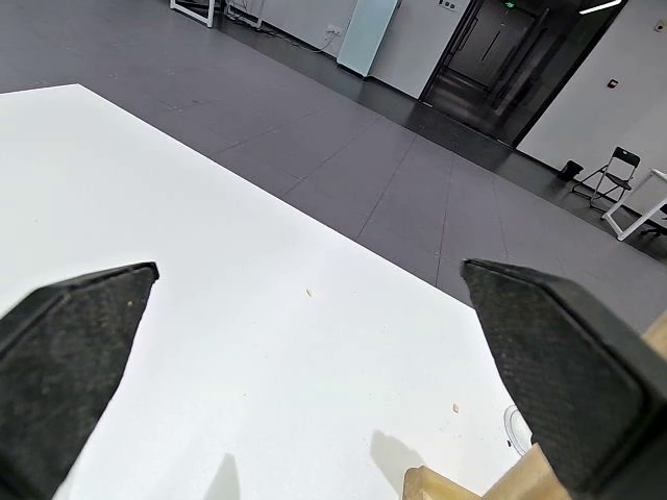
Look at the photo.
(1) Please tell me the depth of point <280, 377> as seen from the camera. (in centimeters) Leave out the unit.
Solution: 23.6
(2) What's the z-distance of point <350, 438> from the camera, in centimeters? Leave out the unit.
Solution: 22.2
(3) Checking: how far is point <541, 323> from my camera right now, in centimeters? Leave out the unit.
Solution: 6.6
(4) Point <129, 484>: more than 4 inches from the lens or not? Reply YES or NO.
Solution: YES
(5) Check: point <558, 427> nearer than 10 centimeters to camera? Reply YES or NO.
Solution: YES
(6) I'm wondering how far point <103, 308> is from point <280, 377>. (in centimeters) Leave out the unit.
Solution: 18.0
